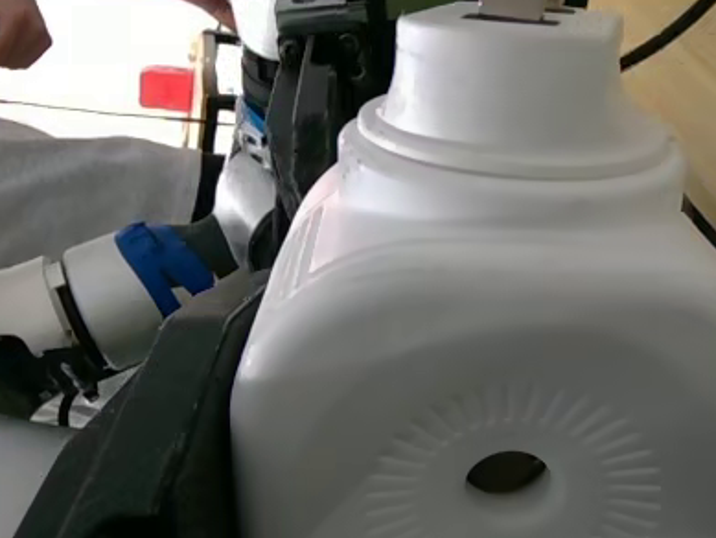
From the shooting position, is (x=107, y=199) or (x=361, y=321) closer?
(x=361, y=321)

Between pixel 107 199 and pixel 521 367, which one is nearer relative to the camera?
pixel 521 367

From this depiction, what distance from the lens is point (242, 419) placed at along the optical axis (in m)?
0.07

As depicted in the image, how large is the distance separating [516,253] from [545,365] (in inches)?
0.43

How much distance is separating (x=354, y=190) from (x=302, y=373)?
20mm

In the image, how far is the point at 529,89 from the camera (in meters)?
0.06

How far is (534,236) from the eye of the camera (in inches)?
2.57

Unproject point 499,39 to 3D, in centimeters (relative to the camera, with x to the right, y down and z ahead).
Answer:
(1.3, -2.0, 6.2)

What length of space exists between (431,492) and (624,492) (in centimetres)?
2.0

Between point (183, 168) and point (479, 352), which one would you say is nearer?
point (479, 352)

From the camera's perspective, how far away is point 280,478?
0.07 metres

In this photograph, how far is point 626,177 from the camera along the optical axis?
0.07 metres

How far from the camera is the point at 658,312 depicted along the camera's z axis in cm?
6.2

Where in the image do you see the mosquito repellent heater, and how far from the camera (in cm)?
[510,387], 6.8 cm

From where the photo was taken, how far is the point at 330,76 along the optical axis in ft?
0.59

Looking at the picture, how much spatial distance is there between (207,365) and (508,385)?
0.03 m

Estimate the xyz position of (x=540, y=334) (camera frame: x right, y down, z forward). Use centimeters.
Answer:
(1.6, 0.6, 6.4)

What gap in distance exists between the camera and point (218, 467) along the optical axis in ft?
0.23
